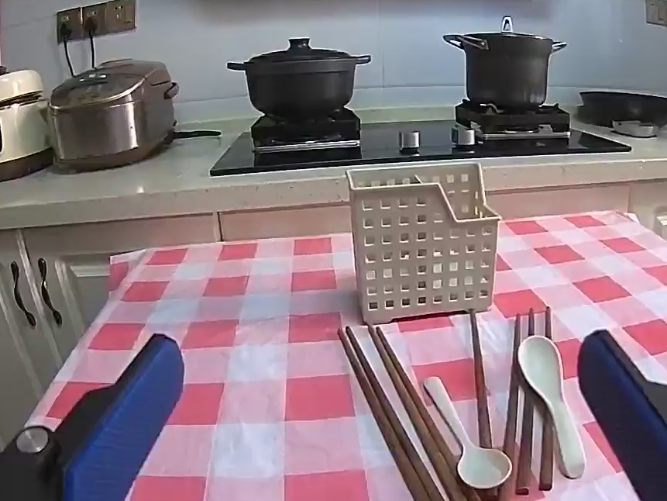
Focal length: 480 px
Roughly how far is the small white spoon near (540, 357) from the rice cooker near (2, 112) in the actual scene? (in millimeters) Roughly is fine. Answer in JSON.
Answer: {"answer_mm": 1093}
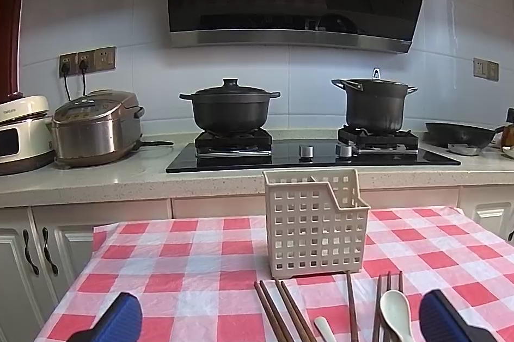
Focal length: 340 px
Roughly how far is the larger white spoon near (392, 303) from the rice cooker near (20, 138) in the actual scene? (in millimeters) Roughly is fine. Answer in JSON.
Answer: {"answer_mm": 1079}
